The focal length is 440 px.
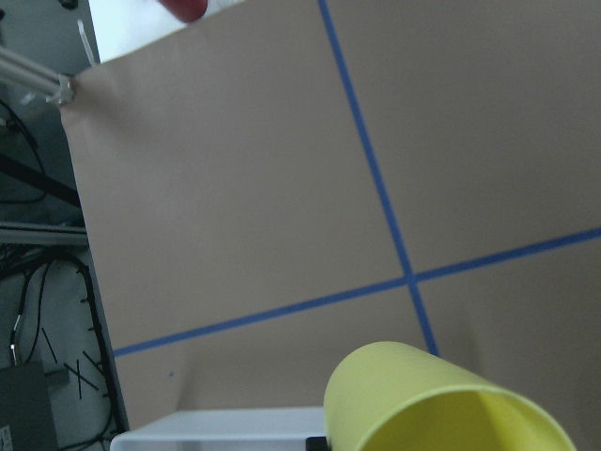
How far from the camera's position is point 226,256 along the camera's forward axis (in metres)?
0.550

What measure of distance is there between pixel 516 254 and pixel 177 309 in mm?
406

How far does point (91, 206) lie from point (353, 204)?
1.221 feet

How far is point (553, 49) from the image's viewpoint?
46.2 centimetres

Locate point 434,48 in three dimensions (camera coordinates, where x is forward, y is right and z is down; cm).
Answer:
(49.8, 15.2, -20.5)

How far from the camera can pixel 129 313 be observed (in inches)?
23.01

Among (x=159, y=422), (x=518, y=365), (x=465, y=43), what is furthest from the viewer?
(x=159, y=422)

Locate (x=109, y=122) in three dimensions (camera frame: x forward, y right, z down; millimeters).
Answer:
(619, -272, -150)

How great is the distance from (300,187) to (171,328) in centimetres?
24.7

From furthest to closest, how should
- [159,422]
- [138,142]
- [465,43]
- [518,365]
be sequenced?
[138,142] → [159,422] → [465,43] → [518,365]

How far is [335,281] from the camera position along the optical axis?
1.666ft

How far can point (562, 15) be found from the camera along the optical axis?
463 mm

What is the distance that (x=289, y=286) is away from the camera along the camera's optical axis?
1.717 ft

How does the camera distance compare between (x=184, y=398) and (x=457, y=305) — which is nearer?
(x=457, y=305)

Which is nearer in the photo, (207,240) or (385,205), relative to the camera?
(385,205)

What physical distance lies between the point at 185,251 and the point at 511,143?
0.406 m

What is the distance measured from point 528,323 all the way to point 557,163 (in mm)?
169

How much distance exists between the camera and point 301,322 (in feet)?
1.692

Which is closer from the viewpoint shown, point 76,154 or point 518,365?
point 518,365

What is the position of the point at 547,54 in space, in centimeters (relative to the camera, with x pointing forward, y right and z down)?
(46.3, 26.3, -18.5)

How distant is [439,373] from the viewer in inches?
7.08

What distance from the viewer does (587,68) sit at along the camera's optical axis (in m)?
0.451

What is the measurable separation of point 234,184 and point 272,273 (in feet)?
0.407
